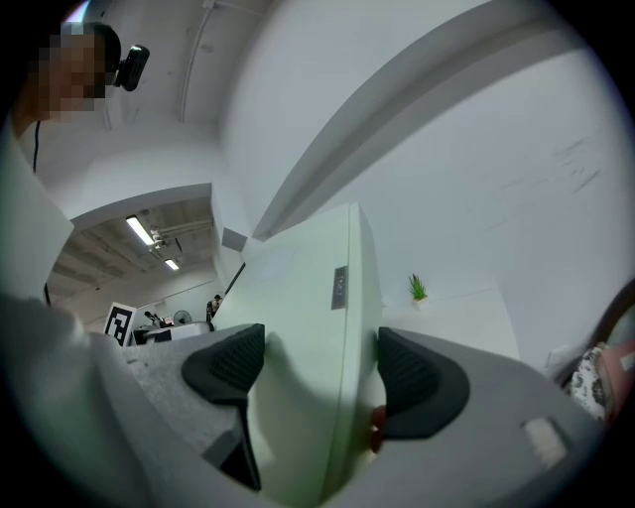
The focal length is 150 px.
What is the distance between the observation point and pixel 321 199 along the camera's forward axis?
0.769 meters

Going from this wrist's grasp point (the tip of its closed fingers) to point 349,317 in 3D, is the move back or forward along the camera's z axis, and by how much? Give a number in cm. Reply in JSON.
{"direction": "back", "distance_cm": 2.5}

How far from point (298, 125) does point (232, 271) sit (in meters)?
2.856

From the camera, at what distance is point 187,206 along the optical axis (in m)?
2.690

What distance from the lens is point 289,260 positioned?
0.472 ft

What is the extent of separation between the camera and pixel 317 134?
0.470 meters

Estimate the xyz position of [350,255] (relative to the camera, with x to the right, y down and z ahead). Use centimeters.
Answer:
(2.4, 0.2, 11.1)

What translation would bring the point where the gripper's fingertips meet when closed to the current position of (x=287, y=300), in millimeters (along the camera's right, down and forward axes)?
(-17, -16, 6)

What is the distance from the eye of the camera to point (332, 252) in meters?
0.121

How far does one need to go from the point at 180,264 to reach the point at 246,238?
577.3 cm

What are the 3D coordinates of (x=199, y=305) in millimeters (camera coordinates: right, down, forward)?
(-4767, 2107, 4924)

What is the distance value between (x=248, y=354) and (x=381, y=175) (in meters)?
0.638

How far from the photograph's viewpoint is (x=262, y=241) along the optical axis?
123.9cm

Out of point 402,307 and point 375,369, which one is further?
point 402,307

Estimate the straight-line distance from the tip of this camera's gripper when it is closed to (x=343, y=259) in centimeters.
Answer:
5.5

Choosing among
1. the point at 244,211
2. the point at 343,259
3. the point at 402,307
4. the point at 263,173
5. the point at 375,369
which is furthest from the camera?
the point at 244,211

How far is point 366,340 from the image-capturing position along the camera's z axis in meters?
0.074

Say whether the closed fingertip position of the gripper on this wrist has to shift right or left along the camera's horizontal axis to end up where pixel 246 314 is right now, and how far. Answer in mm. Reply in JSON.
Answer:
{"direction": "left", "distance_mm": 60}

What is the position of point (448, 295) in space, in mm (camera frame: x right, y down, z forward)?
(477, 155, 434)

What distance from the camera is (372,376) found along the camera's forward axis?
0.069m

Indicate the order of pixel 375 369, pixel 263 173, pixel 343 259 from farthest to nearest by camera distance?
1. pixel 263 173
2. pixel 343 259
3. pixel 375 369

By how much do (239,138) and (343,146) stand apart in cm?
95.3

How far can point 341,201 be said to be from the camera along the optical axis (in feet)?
2.247

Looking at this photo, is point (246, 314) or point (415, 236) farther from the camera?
point (415, 236)

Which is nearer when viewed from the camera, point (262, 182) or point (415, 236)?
point (415, 236)

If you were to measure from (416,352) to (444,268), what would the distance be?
0.553 meters

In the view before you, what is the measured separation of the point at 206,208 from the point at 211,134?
2152 millimetres
